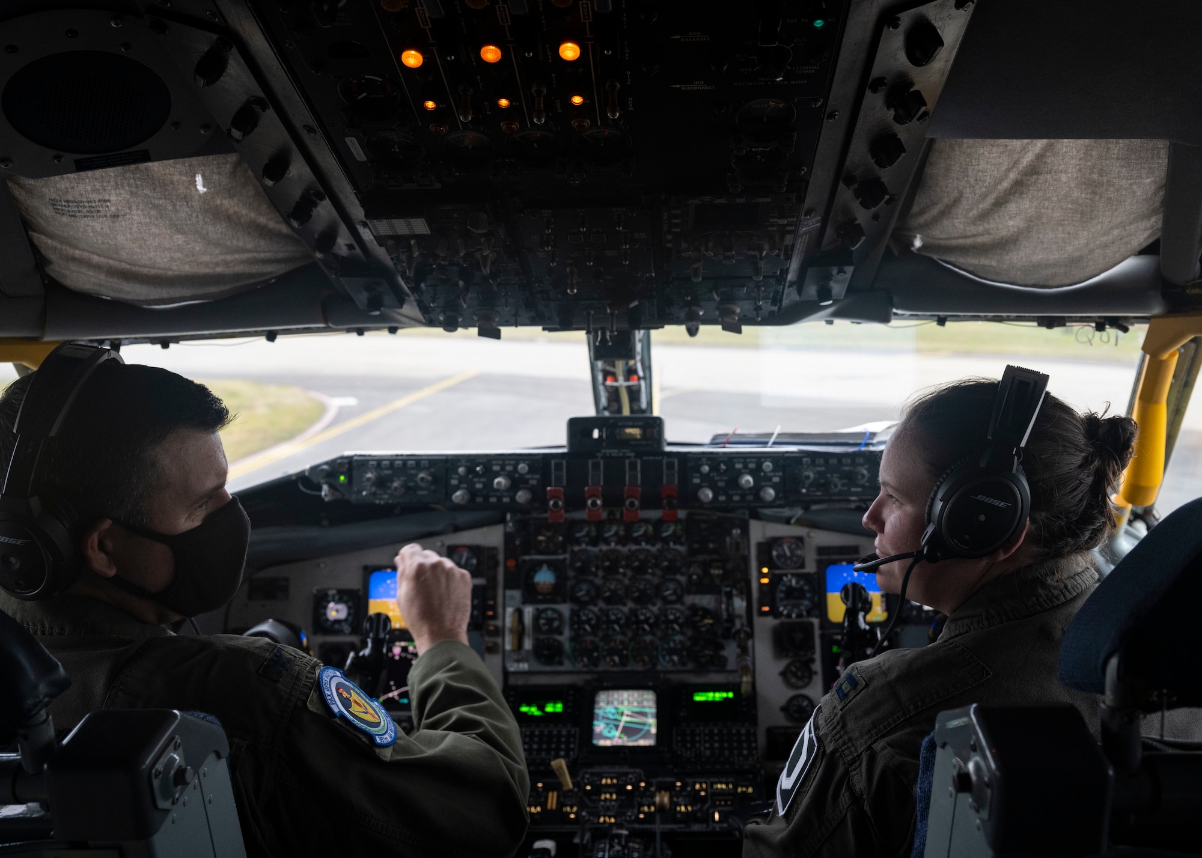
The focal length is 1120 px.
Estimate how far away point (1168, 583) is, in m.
0.538
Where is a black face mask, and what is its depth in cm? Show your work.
Position in the image: (199, 561)
Endpoints: (151, 601), (249, 521)
Span in pixels = √((249 − 151)² + (601 − 521)²) = 127 px
True span ≈ 10.3 cm
Distance = focal length × true span / span in pixels = 1120 × 10.3 / 127 = 90.8 cm
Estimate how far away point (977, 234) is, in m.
1.323
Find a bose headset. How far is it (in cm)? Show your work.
Position in the image: (978, 486)
Endpoints: (875, 652), (1046, 376)
Span in pixels = √((1046 − 875)² + (652 − 376)²) = 325 px
True span ≈ 24.7 cm
Distance = focal length × true span / span in pixels = 1120 × 24.7 / 325 = 85.1 cm
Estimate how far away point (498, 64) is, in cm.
95.3
